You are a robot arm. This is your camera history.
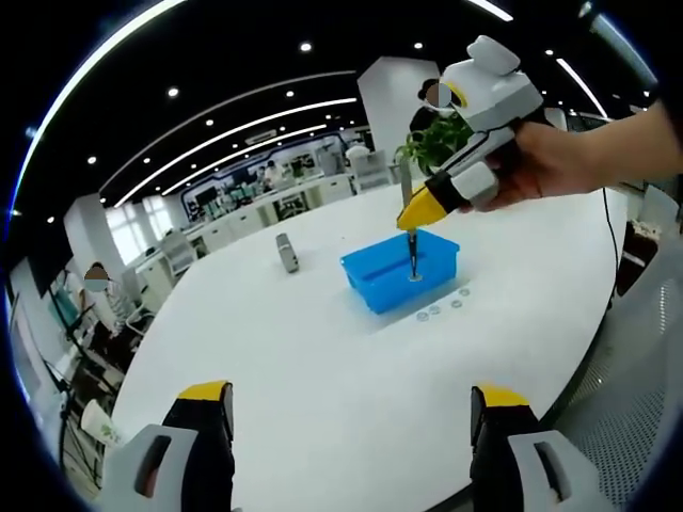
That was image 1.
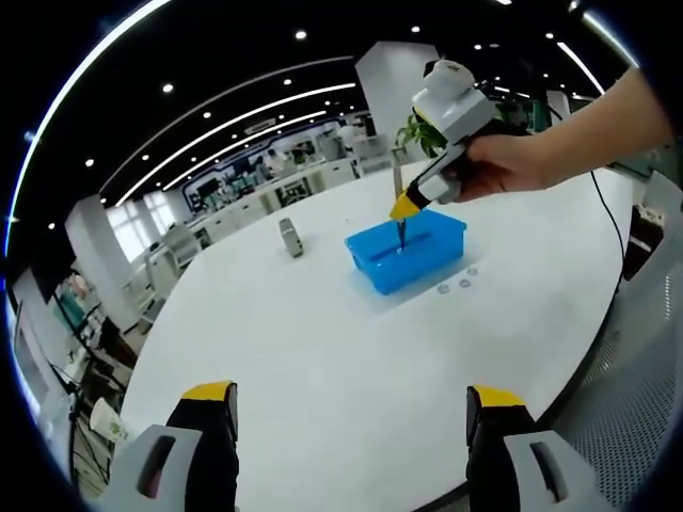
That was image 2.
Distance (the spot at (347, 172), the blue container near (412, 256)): 9 feet
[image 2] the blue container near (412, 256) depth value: 1 foot
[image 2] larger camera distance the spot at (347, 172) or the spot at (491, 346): the spot at (347, 172)
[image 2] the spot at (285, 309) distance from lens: 1 foot
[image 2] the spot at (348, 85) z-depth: 12 feet
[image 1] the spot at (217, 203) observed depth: 15 feet
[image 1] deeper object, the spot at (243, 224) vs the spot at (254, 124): the spot at (254, 124)
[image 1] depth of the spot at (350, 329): 1 foot
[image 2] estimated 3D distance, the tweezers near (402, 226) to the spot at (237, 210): 9 feet
